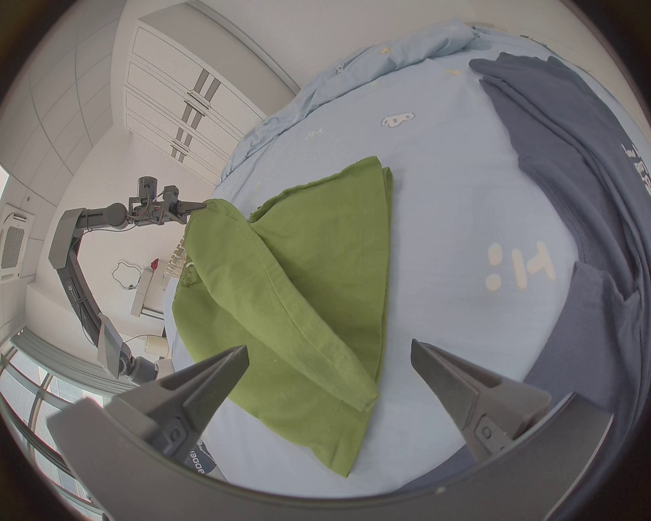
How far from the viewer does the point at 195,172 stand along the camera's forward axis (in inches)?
72.75

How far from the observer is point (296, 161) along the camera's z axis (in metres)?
0.341

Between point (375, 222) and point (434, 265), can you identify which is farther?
point (375, 222)

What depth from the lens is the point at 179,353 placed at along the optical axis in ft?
1.121

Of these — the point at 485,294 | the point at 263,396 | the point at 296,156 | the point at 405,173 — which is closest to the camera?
the point at 485,294

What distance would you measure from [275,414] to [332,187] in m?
0.228

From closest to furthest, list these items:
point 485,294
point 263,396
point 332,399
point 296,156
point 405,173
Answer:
point 485,294 < point 332,399 < point 263,396 < point 405,173 < point 296,156

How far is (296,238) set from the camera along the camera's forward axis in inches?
7.17

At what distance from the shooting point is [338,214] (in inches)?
6.72

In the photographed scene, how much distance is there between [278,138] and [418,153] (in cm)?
62.6

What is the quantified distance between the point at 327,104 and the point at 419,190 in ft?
1.753

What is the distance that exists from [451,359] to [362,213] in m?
0.130

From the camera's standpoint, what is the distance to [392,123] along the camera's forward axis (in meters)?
0.207

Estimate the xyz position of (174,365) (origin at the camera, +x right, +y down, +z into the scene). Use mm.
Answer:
(-413, 288, 341)

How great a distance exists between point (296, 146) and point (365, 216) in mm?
362

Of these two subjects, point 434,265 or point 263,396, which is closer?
point 434,265

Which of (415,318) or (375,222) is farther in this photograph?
(375,222)

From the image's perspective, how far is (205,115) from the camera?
1039 mm

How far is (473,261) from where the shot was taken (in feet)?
0.313

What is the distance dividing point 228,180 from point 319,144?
32.68 inches

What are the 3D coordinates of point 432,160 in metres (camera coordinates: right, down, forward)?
(0.107, -0.099, 0.144)

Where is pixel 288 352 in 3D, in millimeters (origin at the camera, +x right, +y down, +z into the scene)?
(-28, 69, 122)

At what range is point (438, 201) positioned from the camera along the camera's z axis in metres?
0.127
